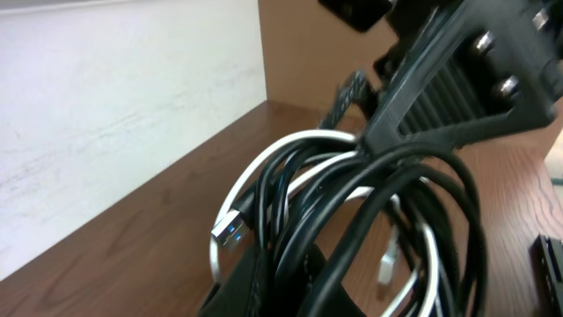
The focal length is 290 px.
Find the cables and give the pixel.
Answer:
(353, 202)

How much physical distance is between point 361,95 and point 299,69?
29.48 inches

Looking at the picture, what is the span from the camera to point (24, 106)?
0.419 metres

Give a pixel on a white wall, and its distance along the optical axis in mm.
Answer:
(105, 114), 528 mm

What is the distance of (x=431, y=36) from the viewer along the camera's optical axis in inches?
4.52

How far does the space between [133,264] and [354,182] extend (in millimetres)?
484

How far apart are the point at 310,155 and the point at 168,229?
0.482m

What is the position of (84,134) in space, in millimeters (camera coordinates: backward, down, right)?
(-503, -44, -354)

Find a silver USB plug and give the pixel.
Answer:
(230,231)

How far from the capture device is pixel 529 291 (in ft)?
1.358

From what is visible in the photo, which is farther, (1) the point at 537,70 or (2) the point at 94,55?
(2) the point at 94,55

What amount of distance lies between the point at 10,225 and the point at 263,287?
1.849 feet

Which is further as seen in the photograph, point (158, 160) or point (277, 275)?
point (158, 160)

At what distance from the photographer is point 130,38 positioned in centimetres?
53.8

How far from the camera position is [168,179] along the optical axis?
65.7 cm

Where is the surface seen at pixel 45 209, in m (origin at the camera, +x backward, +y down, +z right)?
(-0.474, 0.084, -0.400)

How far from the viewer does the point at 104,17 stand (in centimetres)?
48.9

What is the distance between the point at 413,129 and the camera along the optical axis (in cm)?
11.9

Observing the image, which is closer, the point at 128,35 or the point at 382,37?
the point at 128,35

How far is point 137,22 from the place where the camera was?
54.3cm
